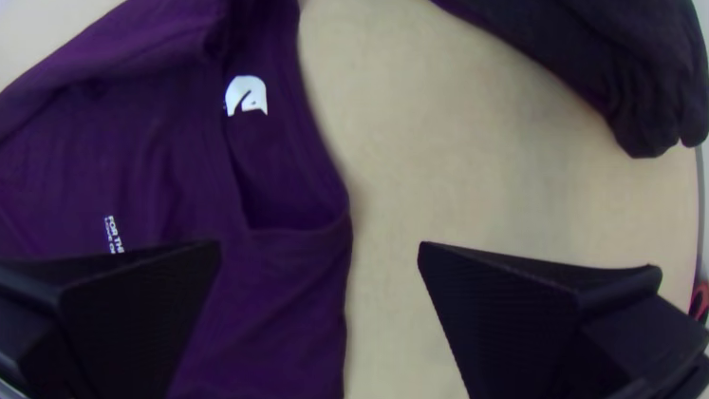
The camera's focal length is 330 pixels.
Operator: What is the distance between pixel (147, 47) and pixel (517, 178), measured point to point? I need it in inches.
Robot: 10.9
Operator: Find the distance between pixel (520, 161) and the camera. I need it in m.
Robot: 0.215
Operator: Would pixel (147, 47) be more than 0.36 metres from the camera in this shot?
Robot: no
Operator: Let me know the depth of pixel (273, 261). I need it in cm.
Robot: 21.4
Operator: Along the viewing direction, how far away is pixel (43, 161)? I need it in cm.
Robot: 23.6
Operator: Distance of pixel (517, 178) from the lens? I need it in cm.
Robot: 21.6
